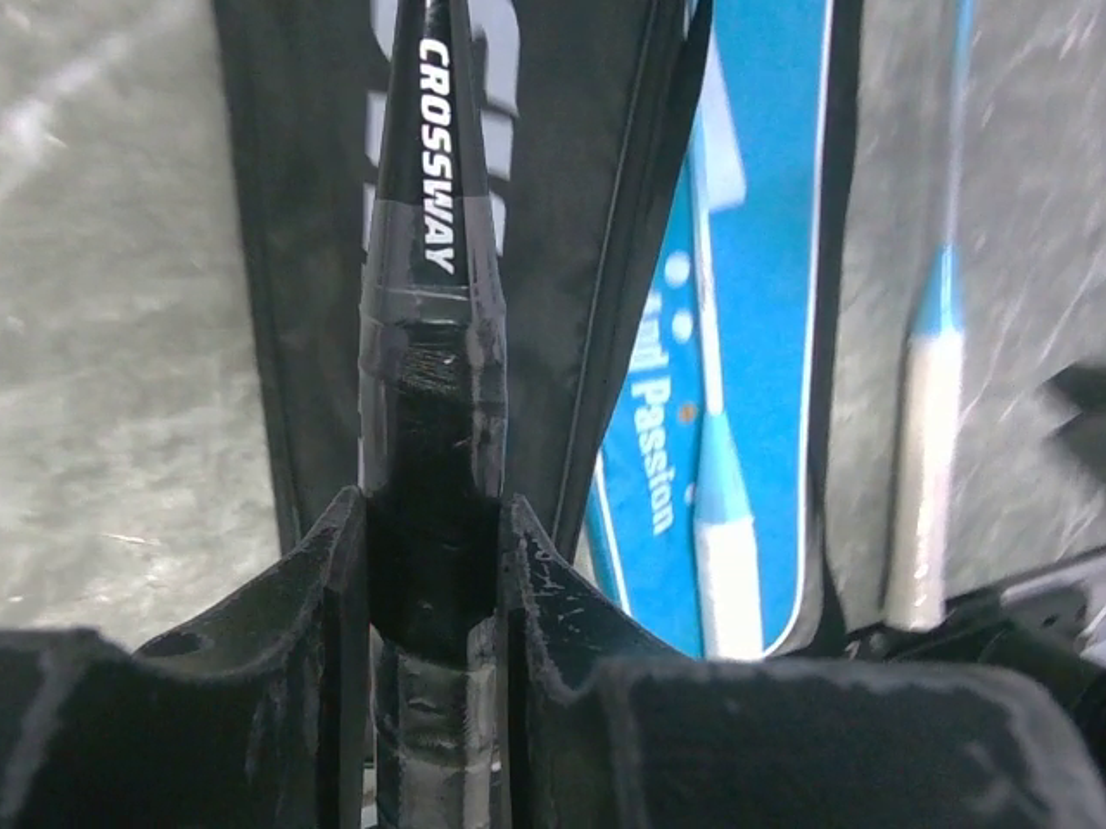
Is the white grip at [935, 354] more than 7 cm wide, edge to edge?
No
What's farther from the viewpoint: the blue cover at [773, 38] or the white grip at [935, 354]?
The white grip
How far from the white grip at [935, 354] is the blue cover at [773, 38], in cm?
18.0 cm
